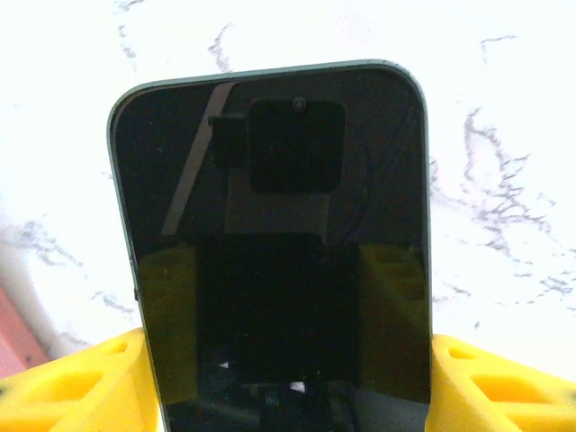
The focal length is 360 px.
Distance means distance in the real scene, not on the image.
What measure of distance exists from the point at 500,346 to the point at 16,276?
204mm

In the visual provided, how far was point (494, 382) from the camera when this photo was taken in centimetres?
6.9

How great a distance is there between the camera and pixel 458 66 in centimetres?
13.4

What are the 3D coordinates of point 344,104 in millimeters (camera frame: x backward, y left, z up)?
(-76, -12, 24)

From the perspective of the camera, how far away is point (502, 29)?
5.23 inches

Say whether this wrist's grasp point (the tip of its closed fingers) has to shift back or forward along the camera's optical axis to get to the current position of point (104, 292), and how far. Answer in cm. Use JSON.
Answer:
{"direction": "forward", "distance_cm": 5.1}

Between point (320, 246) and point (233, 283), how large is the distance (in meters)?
0.02

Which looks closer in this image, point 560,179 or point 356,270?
point 356,270

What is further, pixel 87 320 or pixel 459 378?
pixel 87 320

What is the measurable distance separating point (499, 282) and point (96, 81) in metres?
0.18

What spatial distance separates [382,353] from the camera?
0.09 meters

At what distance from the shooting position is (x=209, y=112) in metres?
0.08

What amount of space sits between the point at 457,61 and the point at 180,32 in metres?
0.10

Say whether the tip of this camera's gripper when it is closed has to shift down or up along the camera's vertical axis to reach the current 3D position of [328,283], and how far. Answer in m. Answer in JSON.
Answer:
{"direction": "up", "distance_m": 0.021}

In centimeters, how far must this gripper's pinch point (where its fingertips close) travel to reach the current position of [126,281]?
8.4

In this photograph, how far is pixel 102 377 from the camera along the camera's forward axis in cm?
6.9

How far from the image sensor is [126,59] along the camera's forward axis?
13.1cm

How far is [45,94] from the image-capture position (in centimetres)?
13.2

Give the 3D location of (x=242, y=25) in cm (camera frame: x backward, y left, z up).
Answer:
(-13.0, 1.7, 7.2)

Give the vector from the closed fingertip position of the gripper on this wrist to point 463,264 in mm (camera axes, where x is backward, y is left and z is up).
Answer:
(-53, -72, 17)

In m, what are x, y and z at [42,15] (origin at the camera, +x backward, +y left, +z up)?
(-0.128, 0.089, 0.074)

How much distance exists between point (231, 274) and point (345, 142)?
0.04 metres

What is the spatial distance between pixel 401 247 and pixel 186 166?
5.2 cm

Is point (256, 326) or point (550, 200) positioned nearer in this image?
point (256, 326)

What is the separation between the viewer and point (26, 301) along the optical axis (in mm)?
144
